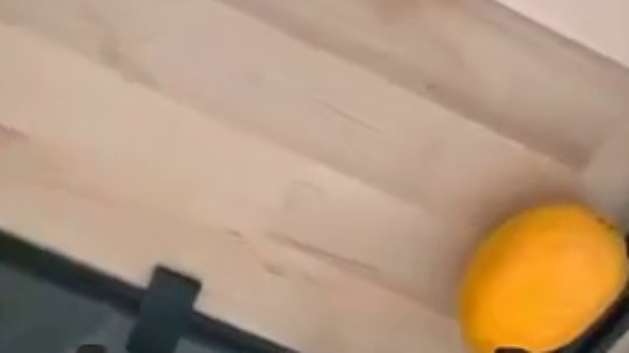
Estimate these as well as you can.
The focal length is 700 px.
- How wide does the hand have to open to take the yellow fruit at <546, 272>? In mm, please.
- Maybe 54mm.
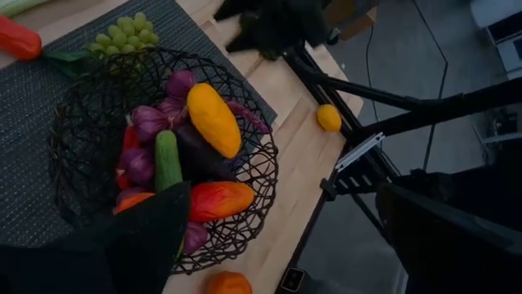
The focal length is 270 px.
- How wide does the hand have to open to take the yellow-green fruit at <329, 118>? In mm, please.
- Maybe 59mm.
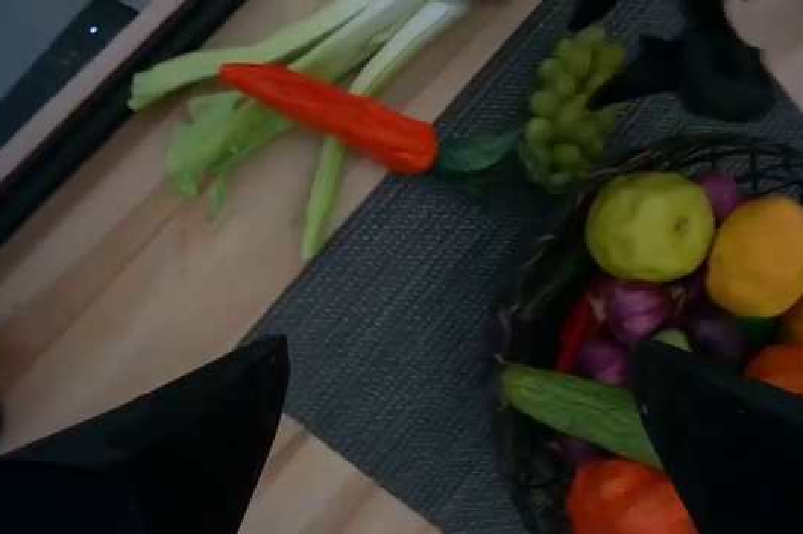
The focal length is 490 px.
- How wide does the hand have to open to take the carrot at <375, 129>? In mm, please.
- Maybe 29mm.
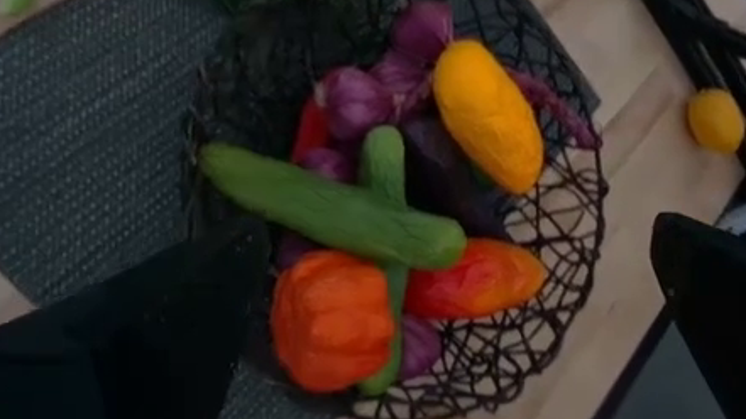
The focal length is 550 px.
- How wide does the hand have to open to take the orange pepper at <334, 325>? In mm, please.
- Maybe 67mm.
